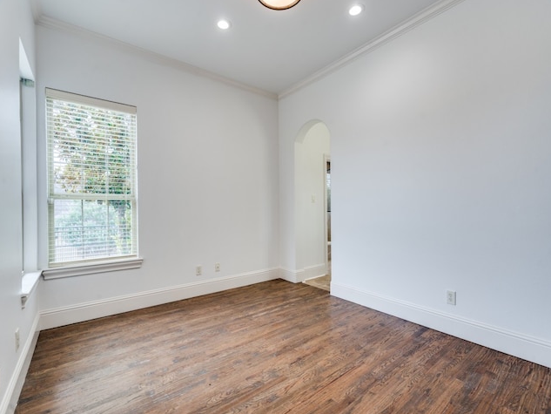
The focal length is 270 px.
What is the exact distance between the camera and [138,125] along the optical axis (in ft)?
10.0

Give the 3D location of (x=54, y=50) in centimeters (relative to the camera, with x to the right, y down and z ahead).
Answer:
(-216, -152, 260)

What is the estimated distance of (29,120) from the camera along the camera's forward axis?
2.41m

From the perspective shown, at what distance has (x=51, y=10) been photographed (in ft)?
8.01

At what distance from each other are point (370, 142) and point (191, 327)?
9.08ft

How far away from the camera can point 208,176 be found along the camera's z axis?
360 cm

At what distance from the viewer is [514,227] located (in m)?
2.09

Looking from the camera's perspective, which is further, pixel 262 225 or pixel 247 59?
pixel 262 225

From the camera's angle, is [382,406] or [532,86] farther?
[532,86]

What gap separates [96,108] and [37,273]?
1711 mm

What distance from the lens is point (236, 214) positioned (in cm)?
388

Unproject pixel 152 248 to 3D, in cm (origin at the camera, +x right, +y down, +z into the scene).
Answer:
(-145, 50, 315)

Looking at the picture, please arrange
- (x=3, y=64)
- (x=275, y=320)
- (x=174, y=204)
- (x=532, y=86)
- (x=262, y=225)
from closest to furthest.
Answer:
(x=3, y=64) → (x=532, y=86) → (x=275, y=320) → (x=174, y=204) → (x=262, y=225)

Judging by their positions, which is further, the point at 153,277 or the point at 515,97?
the point at 153,277

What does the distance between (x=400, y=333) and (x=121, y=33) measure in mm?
4094

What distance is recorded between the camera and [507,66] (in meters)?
2.11

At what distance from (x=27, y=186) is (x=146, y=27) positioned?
1.89 m

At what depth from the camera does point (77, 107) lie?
273 cm

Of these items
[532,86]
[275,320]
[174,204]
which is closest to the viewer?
[532,86]

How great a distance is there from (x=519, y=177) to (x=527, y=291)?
875 millimetres

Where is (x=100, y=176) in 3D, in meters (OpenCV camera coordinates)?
(-1.88, -0.33, 2.86)

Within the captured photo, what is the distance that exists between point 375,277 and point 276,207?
1900 millimetres

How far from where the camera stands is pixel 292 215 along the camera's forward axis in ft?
13.5
